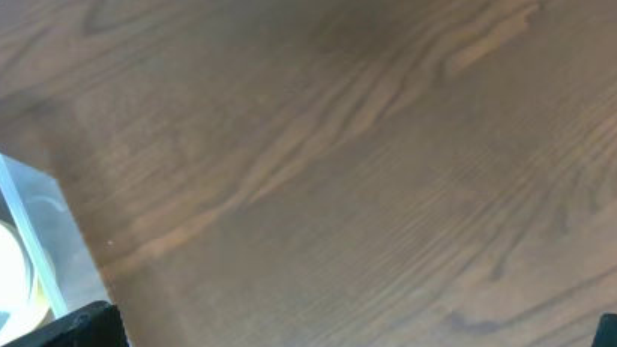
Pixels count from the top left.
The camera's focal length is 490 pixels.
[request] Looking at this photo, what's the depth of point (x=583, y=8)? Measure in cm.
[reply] 45.6 centimetres
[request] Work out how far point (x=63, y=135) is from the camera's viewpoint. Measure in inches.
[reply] 20.0 inches
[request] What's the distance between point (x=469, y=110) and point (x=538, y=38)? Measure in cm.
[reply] 10.2 centimetres
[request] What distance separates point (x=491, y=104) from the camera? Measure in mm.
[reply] 449 millimetres
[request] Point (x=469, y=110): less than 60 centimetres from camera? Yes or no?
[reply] yes
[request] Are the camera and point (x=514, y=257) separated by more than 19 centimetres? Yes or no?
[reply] yes
